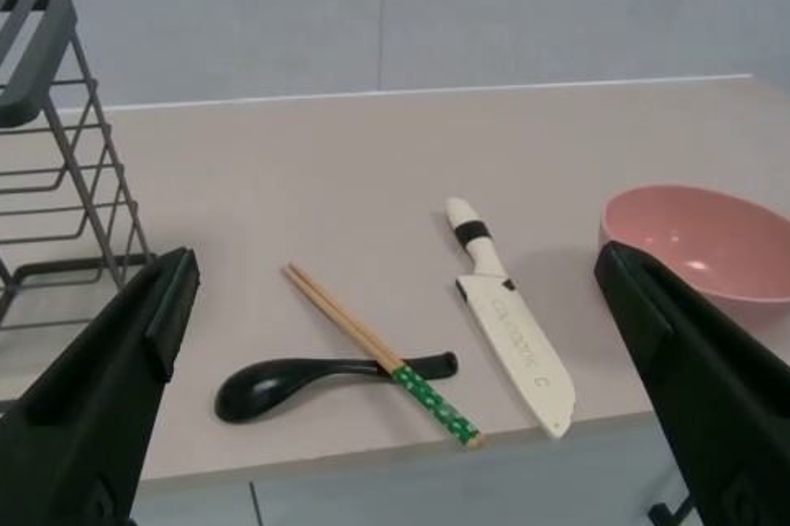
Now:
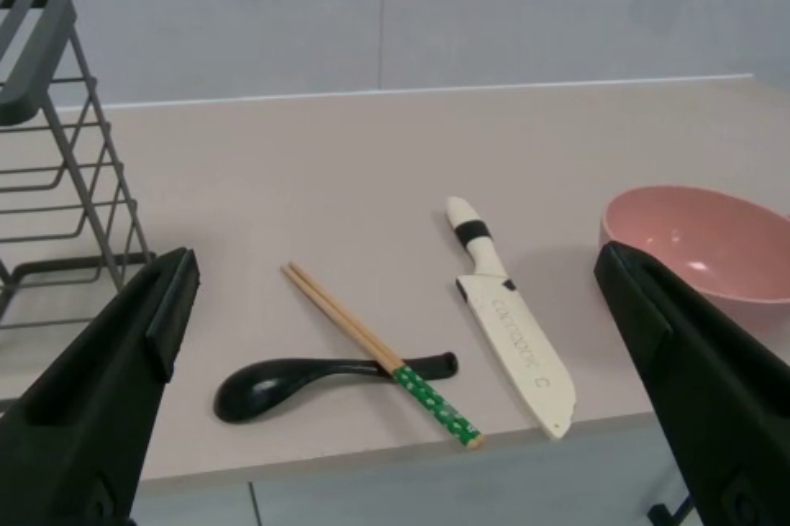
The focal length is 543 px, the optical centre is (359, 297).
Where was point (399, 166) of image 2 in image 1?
[399, 166]
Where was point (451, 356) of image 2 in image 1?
[451, 356]
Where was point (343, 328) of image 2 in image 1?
[343, 328]
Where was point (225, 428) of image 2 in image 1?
[225, 428]
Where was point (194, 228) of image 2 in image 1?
[193, 229]
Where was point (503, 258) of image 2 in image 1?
[503, 258]
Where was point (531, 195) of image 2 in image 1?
[531, 195]
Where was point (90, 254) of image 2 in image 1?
[92, 255]
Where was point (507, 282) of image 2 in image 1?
[506, 282]
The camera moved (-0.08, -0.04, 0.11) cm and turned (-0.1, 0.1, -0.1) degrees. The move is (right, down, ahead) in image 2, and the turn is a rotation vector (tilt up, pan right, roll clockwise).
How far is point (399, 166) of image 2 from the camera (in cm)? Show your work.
Match in image 1: (399, 166)
Lens distortion: small
Without the rotation = (399, 166) rotated by (0.1, -0.1, 0.1) degrees = (398, 165)
Parallax in x = 398 - 399 = -1 px, too small to triangulate
Estimated depth ≈ 62.1 cm
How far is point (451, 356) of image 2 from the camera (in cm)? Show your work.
Match in image 1: (451, 356)
Lens distortion: small
Without the rotation = (451, 356) rotated by (0.1, -0.1, 0.1) degrees = (450, 355)
Parallax in x = 450 - 451 = -1 px, too small to triangulate
Estimated depth ≈ 38.1 cm
